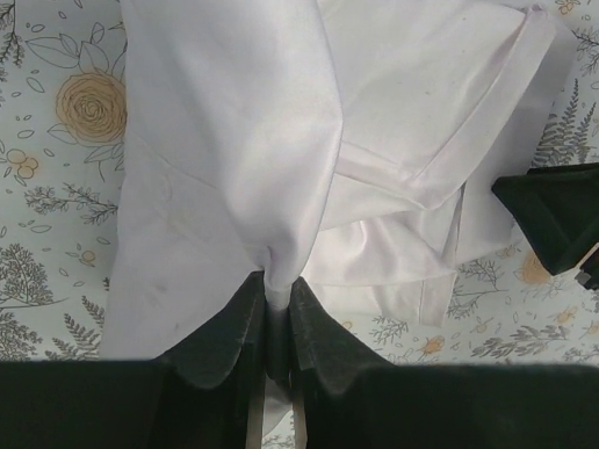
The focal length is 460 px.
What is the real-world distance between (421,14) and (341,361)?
0.261 meters

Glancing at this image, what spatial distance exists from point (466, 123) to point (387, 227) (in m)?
0.087

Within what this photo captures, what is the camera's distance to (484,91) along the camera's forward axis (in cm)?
30.8

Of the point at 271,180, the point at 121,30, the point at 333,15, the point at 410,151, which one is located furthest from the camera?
the point at 410,151

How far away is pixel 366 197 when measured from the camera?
0.305 meters

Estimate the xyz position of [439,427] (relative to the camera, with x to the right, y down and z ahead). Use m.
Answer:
(0.010, 0.014, 0.031)

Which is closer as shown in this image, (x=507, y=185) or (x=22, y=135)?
(x=22, y=135)

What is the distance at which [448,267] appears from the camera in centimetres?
35.0

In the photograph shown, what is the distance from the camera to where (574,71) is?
0.325 meters

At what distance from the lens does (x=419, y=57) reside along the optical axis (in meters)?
0.292

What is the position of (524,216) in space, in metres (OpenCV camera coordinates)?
(0.150, -0.005, 0.309)

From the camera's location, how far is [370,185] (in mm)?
304

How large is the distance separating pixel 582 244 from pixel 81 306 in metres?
0.311

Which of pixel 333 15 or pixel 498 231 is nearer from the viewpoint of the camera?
pixel 333 15

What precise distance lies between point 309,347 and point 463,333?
1.168 feet

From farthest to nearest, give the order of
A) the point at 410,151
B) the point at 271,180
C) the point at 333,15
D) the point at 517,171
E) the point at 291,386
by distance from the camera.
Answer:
the point at 517,171 → the point at 410,151 → the point at 333,15 → the point at 271,180 → the point at 291,386

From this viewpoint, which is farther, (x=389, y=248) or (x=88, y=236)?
(x=389, y=248)

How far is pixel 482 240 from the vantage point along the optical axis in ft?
1.162

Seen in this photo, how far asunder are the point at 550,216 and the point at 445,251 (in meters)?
0.078

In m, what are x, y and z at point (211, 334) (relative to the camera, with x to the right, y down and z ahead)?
(-0.018, 0.023, 0.092)

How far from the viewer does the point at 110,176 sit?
26.6cm

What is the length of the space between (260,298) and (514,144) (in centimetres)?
27.3

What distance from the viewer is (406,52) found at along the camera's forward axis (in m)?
0.288
